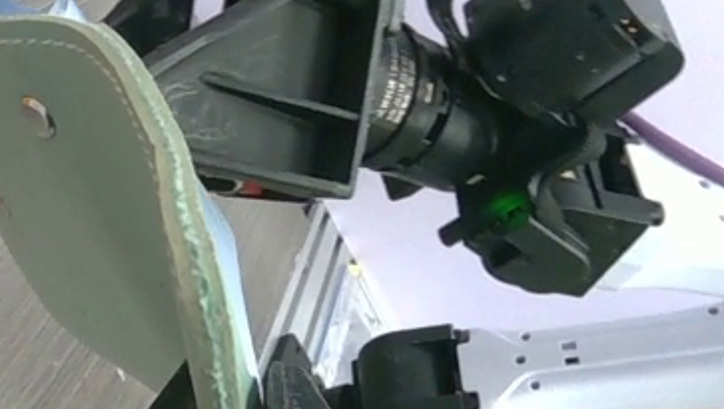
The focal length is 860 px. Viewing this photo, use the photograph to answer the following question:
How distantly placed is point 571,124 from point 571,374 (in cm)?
22.1

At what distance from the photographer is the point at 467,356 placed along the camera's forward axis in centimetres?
54.3

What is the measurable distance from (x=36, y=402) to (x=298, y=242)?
393 millimetres

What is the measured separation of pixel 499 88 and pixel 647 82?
0.170ft

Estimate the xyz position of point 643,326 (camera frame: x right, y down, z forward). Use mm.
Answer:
(165, 73, 533)

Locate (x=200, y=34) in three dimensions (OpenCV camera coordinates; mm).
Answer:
(-44, -46, 233)

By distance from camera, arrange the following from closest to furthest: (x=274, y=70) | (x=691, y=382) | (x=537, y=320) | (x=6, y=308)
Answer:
1. (x=274, y=70)
2. (x=6, y=308)
3. (x=691, y=382)
4. (x=537, y=320)

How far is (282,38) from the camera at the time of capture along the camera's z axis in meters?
0.249

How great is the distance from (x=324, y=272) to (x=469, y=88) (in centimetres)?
47.5

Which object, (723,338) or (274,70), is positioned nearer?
(274,70)

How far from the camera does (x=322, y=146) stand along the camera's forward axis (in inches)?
10.29

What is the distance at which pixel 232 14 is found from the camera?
24.1 cm

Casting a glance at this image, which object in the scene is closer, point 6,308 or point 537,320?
point 6,308

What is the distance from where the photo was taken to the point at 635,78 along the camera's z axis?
1.078 ft

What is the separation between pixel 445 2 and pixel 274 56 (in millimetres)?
115

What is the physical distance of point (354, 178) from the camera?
257mm

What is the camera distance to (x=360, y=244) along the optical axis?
0.881 m

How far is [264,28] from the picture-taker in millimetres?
244

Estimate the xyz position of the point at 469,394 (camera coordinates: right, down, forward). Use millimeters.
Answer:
(63, 114, 524)

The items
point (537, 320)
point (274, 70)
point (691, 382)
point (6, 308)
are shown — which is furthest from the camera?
point (537, 320)

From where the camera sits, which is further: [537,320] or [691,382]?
[537,320]

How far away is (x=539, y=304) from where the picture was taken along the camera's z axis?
2.900ft

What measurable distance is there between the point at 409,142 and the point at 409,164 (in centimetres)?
1.6
